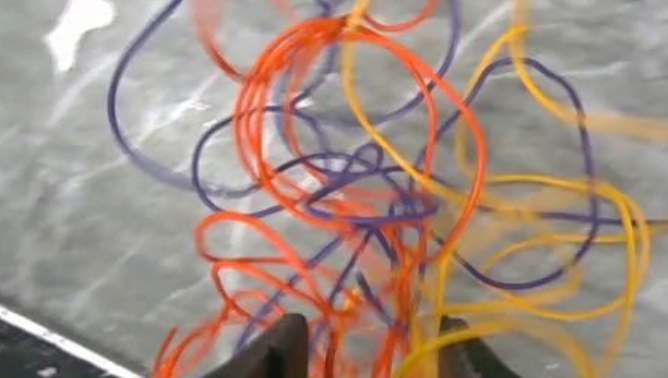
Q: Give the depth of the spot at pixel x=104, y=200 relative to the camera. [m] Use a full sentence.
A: The picture puts the spot at pixel x=104, y=200 at a depth of 0.264 metres.
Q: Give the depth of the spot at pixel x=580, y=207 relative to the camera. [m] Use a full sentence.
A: The picture puts the spot at pixel x=580, y=207 at a depth of 0.219 metres.
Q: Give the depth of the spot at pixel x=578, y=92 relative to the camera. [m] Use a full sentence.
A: The picture puts the spot at pixel x=578, y=92 at a depth of 0.210 metres.
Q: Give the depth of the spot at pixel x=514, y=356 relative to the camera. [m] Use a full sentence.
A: The picture puts the spot at pixel x=514, y=356 at a depth of 0.240 metres.
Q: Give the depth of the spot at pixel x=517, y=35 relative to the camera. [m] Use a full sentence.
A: The picture puts the spot at pixel x=517, y=35 at a depth of 0.210 metres.
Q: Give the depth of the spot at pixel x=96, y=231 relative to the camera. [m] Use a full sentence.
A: The picture puts the spot at pixel x=96, y=231 at a depth of 0.269 metres.
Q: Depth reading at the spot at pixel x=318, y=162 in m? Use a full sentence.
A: The spot at pixel x=318, y=162 appears at a camera distance of 0.237 metres.
